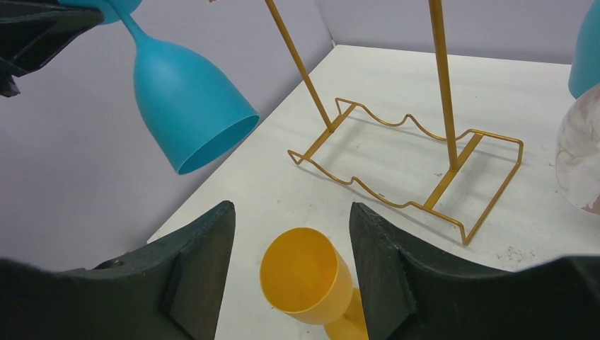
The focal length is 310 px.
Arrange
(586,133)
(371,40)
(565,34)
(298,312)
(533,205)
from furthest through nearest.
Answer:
(371,40) > (565,34) > (533,205) > (298,312) > (586,133)

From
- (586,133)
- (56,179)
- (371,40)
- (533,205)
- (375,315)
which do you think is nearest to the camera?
(375,315)

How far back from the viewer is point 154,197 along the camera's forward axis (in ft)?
2.226

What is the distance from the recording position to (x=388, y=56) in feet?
2.374

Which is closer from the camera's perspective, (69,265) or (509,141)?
(509,141)

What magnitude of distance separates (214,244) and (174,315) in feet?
0.118

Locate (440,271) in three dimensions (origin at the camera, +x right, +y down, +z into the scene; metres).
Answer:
(0.030, 0.022, 0.065)

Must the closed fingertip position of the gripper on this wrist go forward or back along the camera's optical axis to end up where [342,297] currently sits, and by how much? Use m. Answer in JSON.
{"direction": "forward", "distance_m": 0.138}

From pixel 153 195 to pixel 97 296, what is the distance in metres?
0.693

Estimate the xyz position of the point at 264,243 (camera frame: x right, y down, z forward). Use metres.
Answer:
(-0.057, 0.129, 0.538)

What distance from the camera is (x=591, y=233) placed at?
1.131ft

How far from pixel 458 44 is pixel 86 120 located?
0.730 meters

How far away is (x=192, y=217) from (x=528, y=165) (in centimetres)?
60.9

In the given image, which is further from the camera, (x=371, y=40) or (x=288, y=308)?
(x=371, y=40)

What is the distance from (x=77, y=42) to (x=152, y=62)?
0.399m

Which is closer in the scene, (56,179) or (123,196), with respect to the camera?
(56,179)

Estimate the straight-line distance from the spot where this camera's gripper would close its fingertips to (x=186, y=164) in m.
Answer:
0.131

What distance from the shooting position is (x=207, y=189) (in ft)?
2.315

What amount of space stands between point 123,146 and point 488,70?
71.1cm

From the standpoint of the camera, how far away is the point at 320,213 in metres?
0.526

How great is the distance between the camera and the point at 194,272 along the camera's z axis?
0.089 meters

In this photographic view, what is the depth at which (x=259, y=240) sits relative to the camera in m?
0.549

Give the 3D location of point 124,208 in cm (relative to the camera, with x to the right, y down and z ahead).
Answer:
(-36.5, 8.3, 64.4)

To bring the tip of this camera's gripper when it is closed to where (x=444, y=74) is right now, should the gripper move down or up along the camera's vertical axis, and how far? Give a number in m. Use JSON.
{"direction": "up", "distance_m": 0.115}

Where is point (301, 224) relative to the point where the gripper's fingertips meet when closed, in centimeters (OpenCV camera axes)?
(1.0, 7.6, 38.2)

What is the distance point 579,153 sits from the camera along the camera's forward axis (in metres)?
0.190

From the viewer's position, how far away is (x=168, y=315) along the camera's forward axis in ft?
0.232
